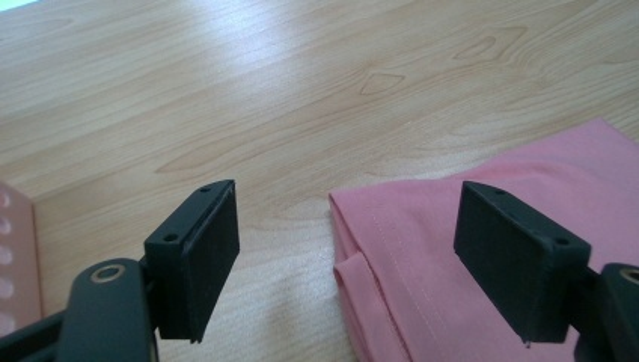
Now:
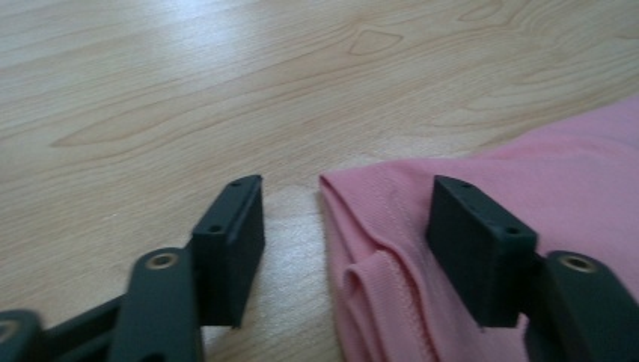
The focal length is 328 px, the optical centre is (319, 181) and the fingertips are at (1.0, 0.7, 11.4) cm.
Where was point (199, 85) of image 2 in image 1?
[248, 125]
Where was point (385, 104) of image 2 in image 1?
[386, 134]
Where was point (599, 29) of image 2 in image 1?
[584, 56]
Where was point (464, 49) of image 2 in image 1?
[457, 83]
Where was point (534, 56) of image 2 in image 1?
[519, 85]
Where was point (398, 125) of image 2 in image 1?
[395, 150]
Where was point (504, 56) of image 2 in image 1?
[491, 87]
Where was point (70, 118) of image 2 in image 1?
[165, 153]
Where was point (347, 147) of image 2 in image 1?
[354, 168]
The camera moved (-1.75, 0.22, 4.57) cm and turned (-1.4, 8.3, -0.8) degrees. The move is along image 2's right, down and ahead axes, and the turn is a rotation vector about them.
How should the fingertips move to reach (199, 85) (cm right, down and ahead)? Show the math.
Match in image 1: (248, 125)
Lens distortion: small
With the camera's turn undone = (248, 125) rotated by (1.4, -8.3, 0.8) degrees = (197, 113)
Parallax in y = 113 - 85 = 28 px
Pixels from centre = 113 - 181 = -68 px
Depth = (focal length · move down - pixels from centre · move ahead) / parallax = (328 · 0.22 - (-68) · 4.57) / 28 = (72.16 - (-310.76)) / 28 = 382.92 / 28 = 13.7 cm
Right of the camera = (x - centre x) · depth / focal length = (199 - 319) · 13.7 / 328 = -5.0 cm
Down from the camera = (y - centre y) · depth / focal length = (85 - 181) · 13.7 / 328 = -4.0 cm
From the fingertips = (right, down, depth) - fingertips = (-5.0, -4.0, 13.7) - (1.0, 0.7, 11.4) = (-6.0, -4.7, 2.3) cm
Would closing now pinch that exact spot? no
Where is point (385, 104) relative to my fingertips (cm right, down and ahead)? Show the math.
Match in image 1: (386, 134)
Lens distortion: small
With the camera's turn undone = (386, 134) rotated by (1.4, -8.3, 0.8) degrees = (338, 127)
Parallax in x = 338 - 385 = -47 px
Pixels from centre = 338 - 319 = 19 px
Depth = (focal length · move right - pixels from centre · move ahead) / parallax = (328 · (-1.75) - 19 · 4.57) / (-47) = (-574 - 86.83) / (-47) = -660.83 / (-47) = 14.1 cm
Right of the camera = (x - centre x) · depth / focal length = (385 - 319) · 14.1 / 328 = 2.8 cm
Down from the camera = (y - centre y) · depth / focal length = (104 - 181) · 14.1 / 328 = -3.3 cm
From the fingertips = (right, down, depth) - fingertips = (2.8, -3.3, 14.1) - (1.0, 0.7, 11.4) = (1.8, -4.0, 2.7) cm
Would closing now pinch that exact spot? no
